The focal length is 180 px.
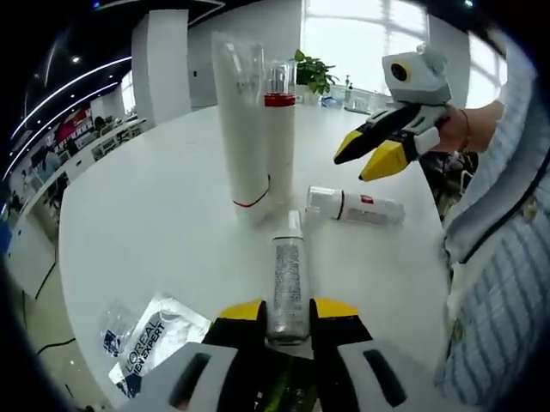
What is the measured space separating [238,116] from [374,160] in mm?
116

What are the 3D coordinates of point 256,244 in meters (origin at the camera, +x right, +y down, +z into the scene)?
(-0.027, 0.028, 0.183)

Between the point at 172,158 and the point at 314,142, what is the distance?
0.344 m

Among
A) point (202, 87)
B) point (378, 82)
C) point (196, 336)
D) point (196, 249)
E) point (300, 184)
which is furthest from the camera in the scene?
point (202, 87)

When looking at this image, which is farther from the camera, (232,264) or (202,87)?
(202,87)

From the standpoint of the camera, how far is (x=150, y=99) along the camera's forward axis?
157.1 cm

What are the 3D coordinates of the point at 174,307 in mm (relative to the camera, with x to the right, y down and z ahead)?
(-95, 80, 124)

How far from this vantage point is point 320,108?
85.5 centimetres

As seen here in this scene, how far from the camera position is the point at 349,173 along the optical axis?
0.972ft

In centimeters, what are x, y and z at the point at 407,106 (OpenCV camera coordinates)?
(15.1, -13.5, 15.0)

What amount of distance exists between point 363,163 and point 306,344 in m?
0.341

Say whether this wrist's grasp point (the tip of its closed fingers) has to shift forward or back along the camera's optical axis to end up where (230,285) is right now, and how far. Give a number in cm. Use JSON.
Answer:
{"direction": "forward", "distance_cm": 2.3}

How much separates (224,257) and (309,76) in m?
1.192

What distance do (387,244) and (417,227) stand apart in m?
0.073

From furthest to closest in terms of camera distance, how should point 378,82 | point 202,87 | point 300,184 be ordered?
point 202,87
point 378,82
point 300,184

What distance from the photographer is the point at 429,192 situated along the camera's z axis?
0.901ft

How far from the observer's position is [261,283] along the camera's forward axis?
150mm

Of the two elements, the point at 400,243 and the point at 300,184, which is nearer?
the point at 400,243

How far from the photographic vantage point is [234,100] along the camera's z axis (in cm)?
10.7

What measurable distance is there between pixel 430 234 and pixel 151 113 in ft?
9.668

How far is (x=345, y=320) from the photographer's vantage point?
0.075 meters

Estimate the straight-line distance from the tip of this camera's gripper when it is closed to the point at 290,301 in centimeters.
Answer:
2.5

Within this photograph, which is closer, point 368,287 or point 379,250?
point 368,287

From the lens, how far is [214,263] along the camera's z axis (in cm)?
16.2

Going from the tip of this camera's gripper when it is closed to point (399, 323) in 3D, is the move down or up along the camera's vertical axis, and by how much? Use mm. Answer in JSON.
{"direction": "down", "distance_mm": 44}

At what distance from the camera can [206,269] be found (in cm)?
15.6

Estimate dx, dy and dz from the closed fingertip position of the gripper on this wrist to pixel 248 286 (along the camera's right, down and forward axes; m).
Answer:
(-0.027, 0.010, 0.024)
